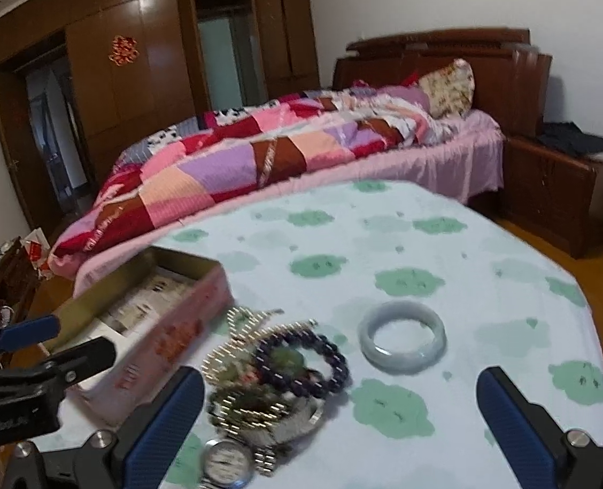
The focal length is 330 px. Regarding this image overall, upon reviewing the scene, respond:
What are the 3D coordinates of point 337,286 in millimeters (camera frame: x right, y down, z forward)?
(37, 44, 335)

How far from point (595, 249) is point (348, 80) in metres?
2.296

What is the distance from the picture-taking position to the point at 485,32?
4.444ft

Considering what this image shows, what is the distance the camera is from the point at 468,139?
4.372 ft

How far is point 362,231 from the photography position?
0.419 m

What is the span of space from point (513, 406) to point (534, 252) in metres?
0.322

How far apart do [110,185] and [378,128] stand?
1.239 m

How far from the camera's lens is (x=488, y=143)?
131.6cm

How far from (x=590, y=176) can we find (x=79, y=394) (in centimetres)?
161.4

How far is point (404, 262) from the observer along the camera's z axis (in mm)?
346

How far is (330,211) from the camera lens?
482mm

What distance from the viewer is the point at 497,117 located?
55.82 inches

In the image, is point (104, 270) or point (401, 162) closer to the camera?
point (104, 270)

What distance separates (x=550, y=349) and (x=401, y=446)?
146mm

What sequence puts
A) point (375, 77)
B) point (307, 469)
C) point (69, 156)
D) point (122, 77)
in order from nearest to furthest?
point (307, 469) → point (375, 77) → point (122, 77) → point (69, 156)

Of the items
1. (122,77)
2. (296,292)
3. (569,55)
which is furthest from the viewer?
(122,77)

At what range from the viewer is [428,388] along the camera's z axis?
0.207m

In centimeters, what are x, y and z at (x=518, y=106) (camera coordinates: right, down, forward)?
(106.5, -73.9, 128.6)

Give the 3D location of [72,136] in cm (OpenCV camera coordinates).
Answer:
(-332.9, -163.2, 370.6)

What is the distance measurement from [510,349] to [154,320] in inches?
13.91

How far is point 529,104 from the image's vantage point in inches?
48.74

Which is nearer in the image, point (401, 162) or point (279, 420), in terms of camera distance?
point (279, 420)

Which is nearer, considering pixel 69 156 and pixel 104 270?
pixel 104 270
